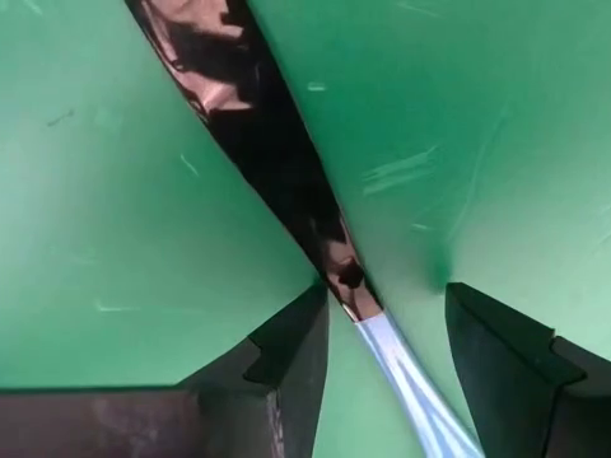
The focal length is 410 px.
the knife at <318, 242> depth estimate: 4.1 inches
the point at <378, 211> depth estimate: 3.9 inches
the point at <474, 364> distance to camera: 3.2 inches
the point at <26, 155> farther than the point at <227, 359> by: 1.0 inches
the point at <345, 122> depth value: 3.5 inches
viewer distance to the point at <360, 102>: 3.4 inches
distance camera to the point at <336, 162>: 3.7 inches
